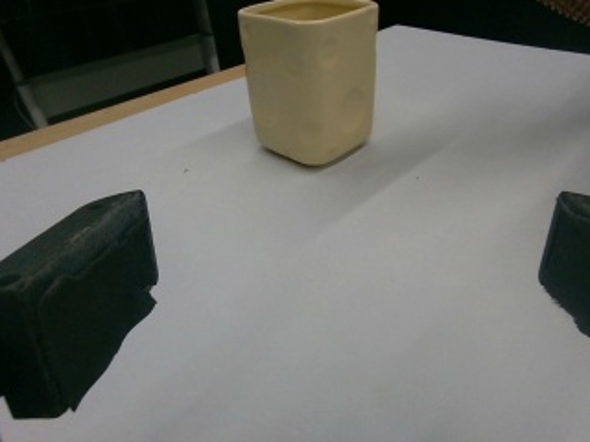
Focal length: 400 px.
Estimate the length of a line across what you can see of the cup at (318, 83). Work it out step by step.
Actual size ≈ 9.8 cm
Opposite edges: (247, 83), (375, 83)
Size in pixels = 375 − 247 = 128 px
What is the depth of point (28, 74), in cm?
138.6
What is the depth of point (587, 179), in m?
0.30
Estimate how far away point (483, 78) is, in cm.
47.2
